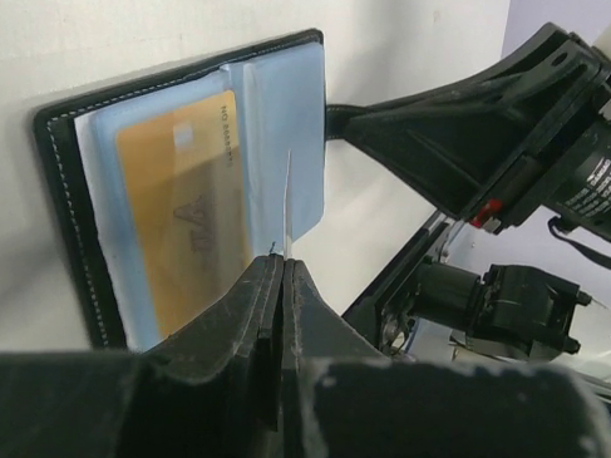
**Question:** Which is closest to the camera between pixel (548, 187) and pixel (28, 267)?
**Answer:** pixel (28, 267)

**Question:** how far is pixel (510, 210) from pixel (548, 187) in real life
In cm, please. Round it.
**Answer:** 2cm

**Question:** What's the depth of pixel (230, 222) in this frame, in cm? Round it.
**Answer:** 21cm

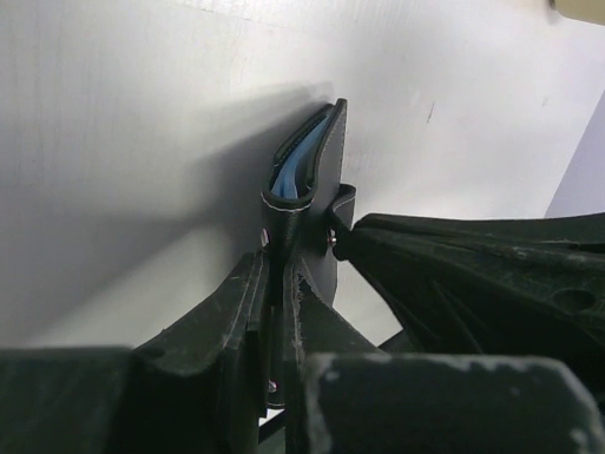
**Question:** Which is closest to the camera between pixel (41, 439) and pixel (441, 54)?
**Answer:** pixel (41, 439)

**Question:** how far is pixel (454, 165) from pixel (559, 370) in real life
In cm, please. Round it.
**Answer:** 31cm

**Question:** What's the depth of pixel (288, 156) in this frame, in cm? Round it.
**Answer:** 14cm

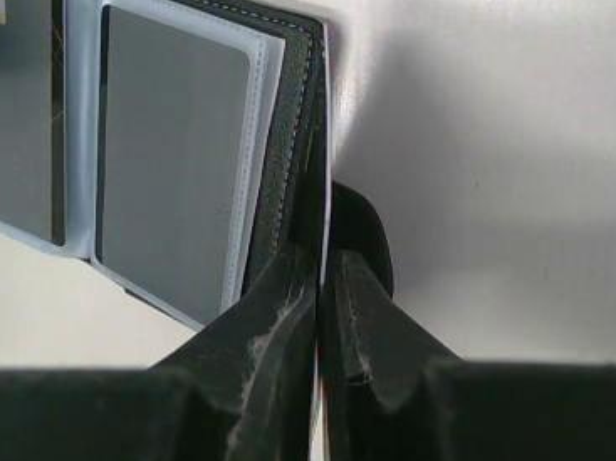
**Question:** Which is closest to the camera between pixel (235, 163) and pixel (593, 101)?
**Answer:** pixel (593, 101)

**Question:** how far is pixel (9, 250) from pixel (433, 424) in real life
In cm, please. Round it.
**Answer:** 25cm

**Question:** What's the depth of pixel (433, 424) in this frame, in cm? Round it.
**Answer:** 3cm

